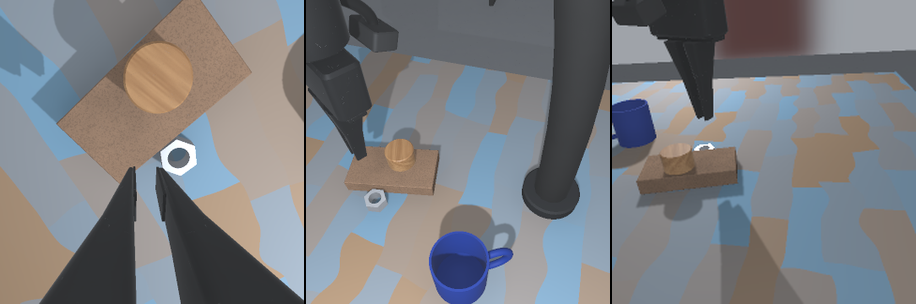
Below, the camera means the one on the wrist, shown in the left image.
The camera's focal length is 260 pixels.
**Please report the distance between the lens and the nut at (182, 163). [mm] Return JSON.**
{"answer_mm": 252}

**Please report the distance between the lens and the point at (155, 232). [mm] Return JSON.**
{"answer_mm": 289}

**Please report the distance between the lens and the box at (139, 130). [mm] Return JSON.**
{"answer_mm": 220}

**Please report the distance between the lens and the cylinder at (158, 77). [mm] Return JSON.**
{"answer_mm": 176}

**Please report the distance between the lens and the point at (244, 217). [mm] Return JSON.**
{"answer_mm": 290}

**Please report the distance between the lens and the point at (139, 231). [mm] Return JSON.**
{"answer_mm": 287}

